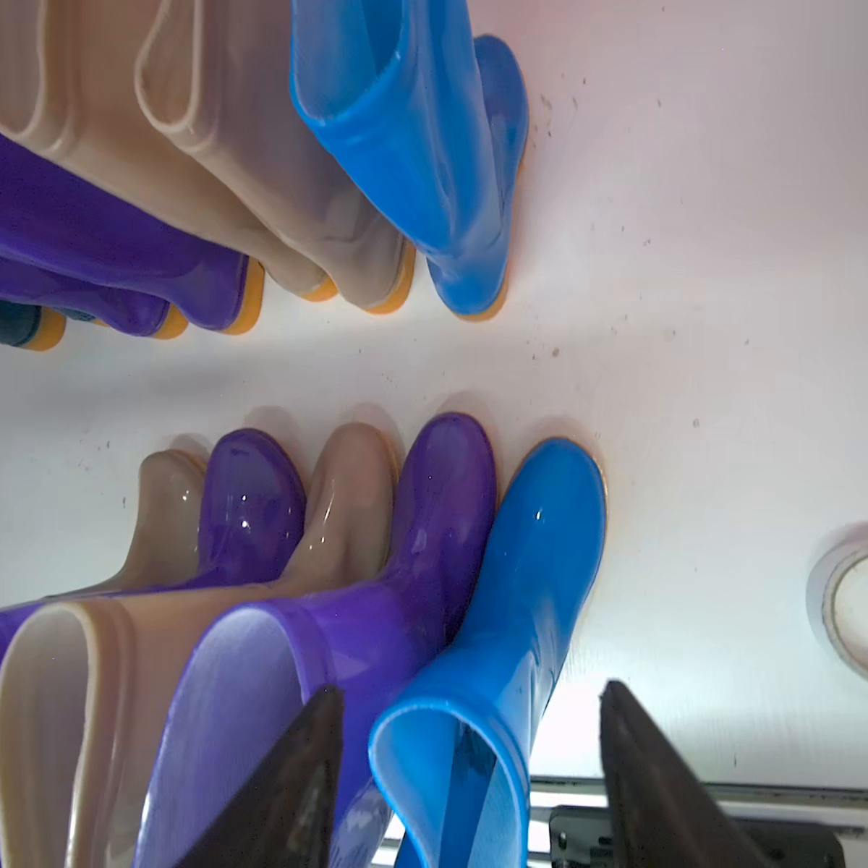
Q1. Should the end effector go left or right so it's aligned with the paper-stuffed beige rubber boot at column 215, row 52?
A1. left

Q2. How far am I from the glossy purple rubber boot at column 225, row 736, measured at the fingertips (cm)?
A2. 13.2 centimetres

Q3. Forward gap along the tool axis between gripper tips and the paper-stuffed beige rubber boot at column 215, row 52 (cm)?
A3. 19.3 centimetres

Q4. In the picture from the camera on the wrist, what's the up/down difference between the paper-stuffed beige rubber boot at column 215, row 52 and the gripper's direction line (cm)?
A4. 13.2 centimetres up

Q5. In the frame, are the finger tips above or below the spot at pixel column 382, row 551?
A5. below

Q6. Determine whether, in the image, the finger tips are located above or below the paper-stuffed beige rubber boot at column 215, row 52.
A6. below

